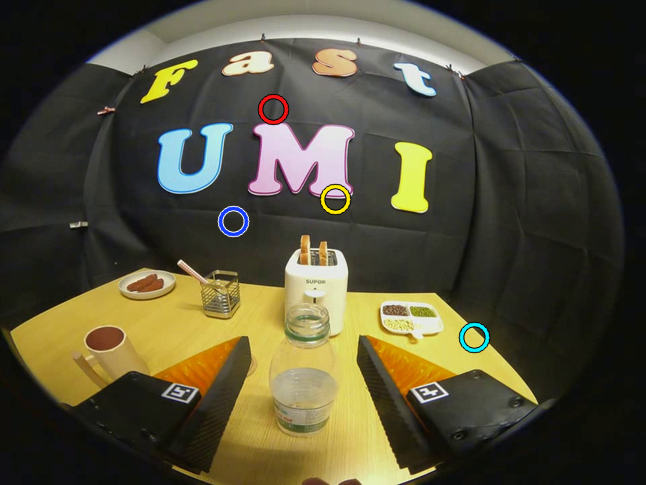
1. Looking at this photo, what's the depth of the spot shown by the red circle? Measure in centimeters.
The camera is 66 centimetres from the spot shown by the red circle.
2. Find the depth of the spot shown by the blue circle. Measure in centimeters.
Looks like 70 centimetres.
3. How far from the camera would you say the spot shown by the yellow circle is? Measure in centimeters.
The camera is 71 centimetres from the spot shown by the yellow circle.
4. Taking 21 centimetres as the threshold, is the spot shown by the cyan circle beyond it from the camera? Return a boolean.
True
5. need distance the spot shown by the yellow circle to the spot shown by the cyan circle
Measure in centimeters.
Estimated: 62 centimetres.
